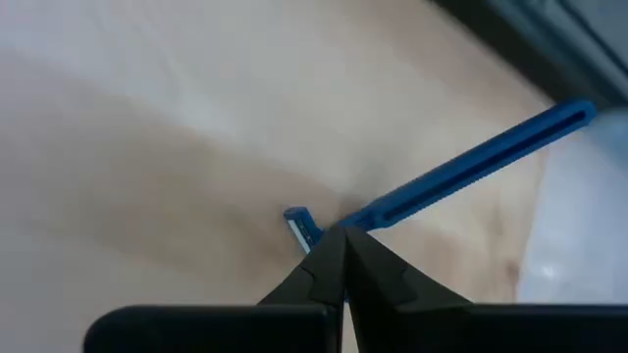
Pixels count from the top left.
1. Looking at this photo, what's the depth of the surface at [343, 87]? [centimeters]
Depth: 11 cm.
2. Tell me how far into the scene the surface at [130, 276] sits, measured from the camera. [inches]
That's 3 in.
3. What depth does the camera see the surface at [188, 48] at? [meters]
It's roughly 0.09 m from the lens.
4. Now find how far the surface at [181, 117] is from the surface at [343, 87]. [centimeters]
Around 6 cm.
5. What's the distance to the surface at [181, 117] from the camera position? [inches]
4 in.
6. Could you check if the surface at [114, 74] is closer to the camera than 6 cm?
no
